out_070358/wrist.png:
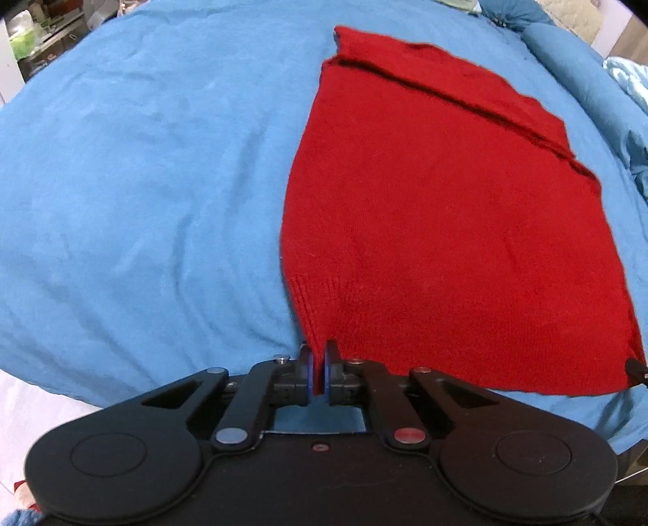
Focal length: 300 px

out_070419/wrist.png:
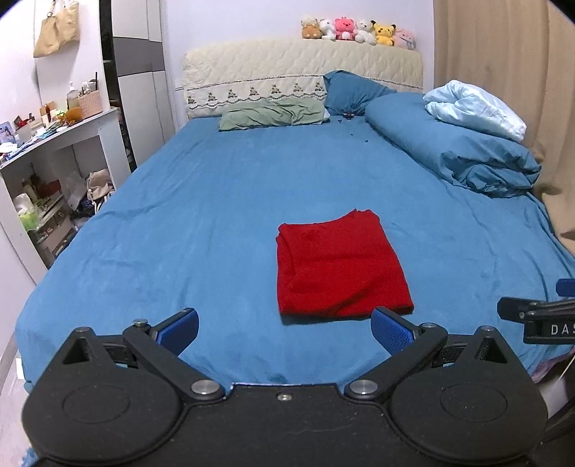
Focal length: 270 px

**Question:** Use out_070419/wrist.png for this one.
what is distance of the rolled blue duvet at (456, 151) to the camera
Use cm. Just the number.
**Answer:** 76.4

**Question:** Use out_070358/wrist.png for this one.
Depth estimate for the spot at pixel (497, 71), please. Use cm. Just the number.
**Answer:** 46.4

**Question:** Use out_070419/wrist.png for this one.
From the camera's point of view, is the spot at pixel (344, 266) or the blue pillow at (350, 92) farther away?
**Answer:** blue pillow at (350, 92)

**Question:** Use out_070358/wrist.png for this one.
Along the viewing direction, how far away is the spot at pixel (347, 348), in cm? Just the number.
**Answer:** 18.1

